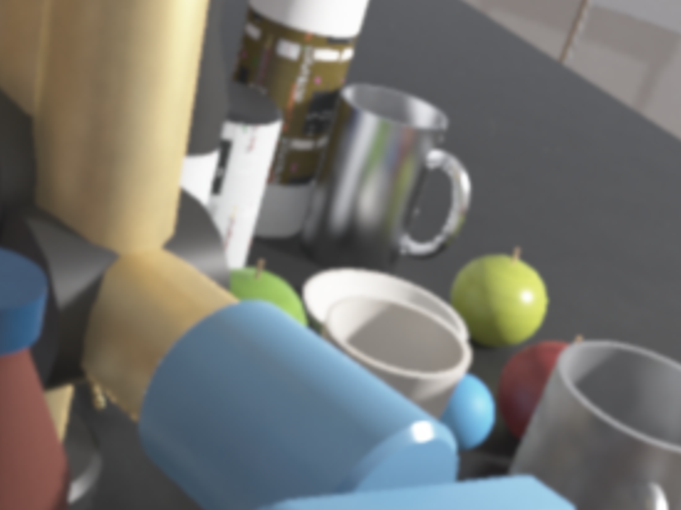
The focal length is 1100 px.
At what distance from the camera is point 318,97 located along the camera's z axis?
2.451 feet

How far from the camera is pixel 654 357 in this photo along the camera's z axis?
1.661 feet

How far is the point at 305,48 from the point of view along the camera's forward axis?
2.381ft

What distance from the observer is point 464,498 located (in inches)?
11.96

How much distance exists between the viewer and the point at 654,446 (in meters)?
0.434

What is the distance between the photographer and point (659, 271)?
0.939 meters
